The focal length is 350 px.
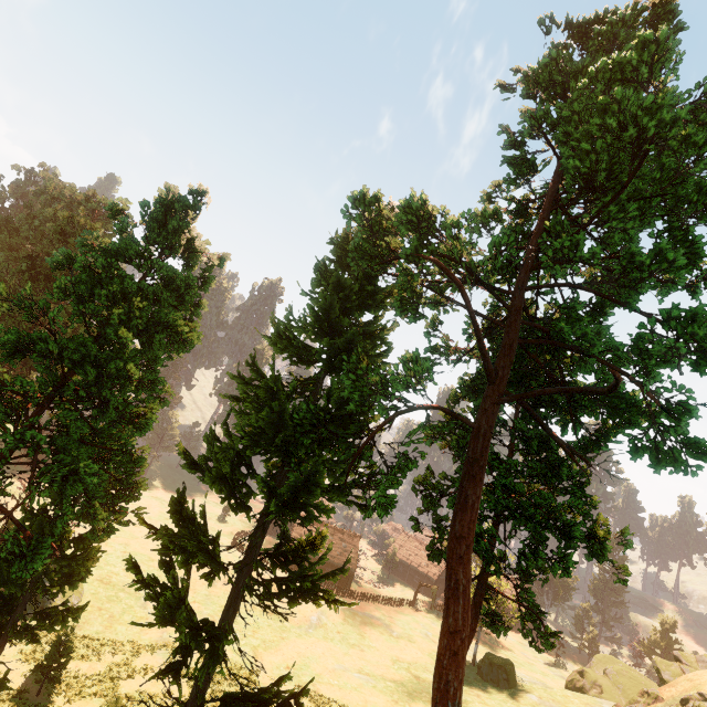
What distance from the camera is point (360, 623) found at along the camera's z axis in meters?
45.3

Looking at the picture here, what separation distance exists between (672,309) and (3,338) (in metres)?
17.6

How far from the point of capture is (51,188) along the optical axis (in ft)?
129

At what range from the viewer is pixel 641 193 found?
14289 millimetres

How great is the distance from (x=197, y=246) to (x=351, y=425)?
32.5 ft

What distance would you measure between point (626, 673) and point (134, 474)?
60688 mm

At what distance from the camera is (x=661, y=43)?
1120cm

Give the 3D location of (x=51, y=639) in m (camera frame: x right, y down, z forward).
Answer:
(-22.12, 20.90, 25.88)

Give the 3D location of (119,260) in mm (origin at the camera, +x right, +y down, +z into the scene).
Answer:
(-8613, -3441, 13031)

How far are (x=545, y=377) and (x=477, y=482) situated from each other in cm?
1077

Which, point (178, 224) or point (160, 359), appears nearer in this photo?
point (160, 359)

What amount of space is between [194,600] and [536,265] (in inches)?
1730

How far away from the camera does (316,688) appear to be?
2955 cm

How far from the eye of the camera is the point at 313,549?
2012 centimetres

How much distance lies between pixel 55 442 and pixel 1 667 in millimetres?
21966

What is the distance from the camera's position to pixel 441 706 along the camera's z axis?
980 cm

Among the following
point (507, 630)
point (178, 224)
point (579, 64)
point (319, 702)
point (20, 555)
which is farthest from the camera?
point (319, 702)

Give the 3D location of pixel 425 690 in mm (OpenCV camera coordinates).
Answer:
(6915, 32251, 33781)

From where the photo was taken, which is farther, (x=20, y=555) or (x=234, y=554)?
(x=234, y=554)

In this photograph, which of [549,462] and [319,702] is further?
[319,702]

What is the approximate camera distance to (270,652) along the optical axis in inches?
1284

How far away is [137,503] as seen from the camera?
5994 cm

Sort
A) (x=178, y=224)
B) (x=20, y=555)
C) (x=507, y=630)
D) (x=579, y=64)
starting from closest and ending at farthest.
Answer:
1. (x=20, y=555)
2. (x=178, y=224)
3. (x=579, y=64)
4. (x=507, y=630)
